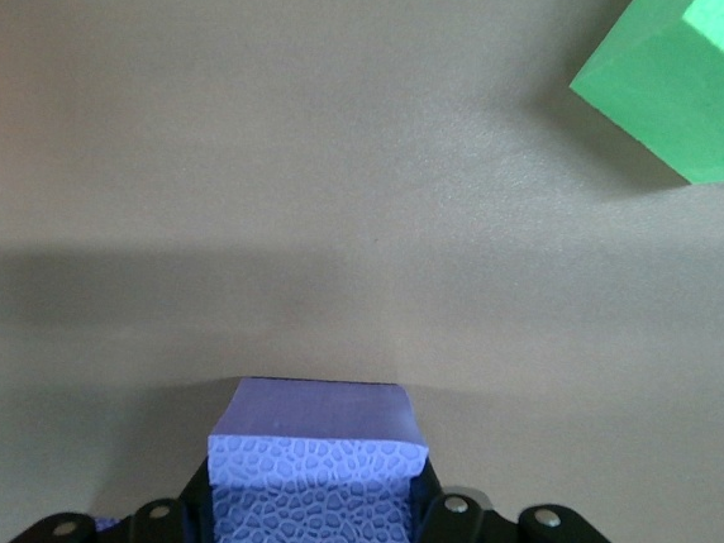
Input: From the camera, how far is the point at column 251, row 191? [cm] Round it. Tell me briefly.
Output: Looking through the camera, the point at column 251, row 191 is about 18 cm away.
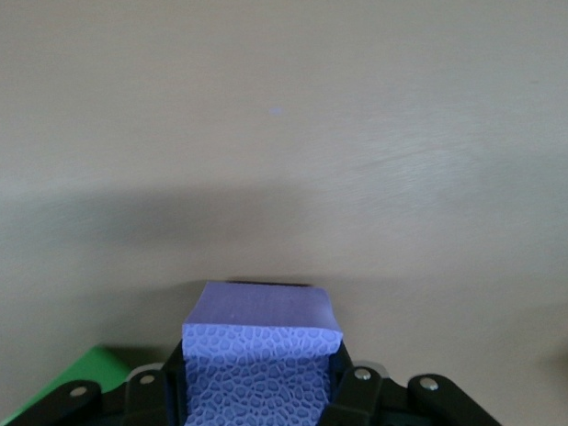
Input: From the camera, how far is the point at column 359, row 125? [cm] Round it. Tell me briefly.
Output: Looking through the camera, the point at column 359, row 125 is about 19 cm away.
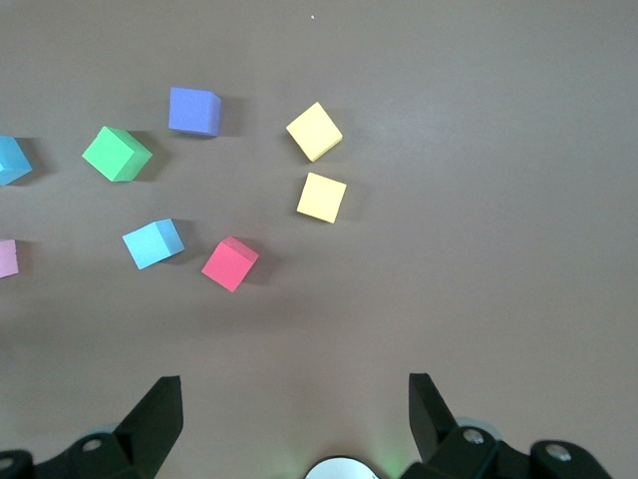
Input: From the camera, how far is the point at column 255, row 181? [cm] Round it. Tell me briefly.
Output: Looking through the camera, the point at column 255, row 181 is about 65 cm away.
